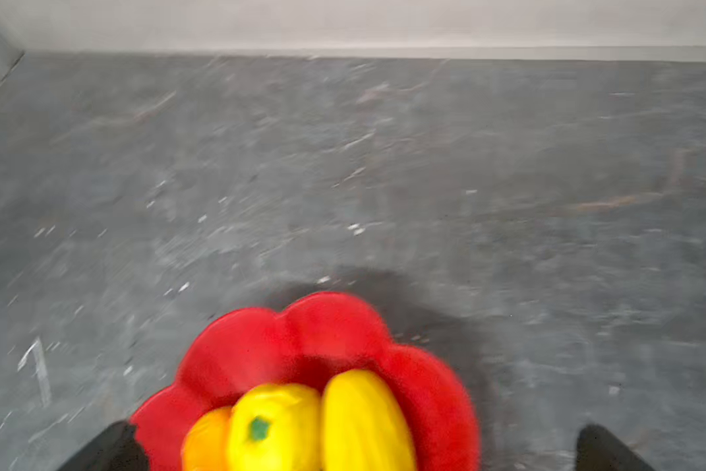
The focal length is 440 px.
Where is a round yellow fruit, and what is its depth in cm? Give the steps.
Pixel: (275, 423)
Edges: (229, 440), (320, 440)
Size in the image = 320 - 229 = 91 px
Physical size ≈ 5.7 cm
Depth = focal length · physical size / size in the image = 440 · 5.7 / 91 = 27.6 cm
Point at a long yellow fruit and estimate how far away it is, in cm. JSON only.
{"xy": [367, 442], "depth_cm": 26.8}
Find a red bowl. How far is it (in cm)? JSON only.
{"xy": [314, 340], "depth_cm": 33.2}
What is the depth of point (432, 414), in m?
0.286
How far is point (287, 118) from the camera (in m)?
0.503
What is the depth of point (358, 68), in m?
0.523
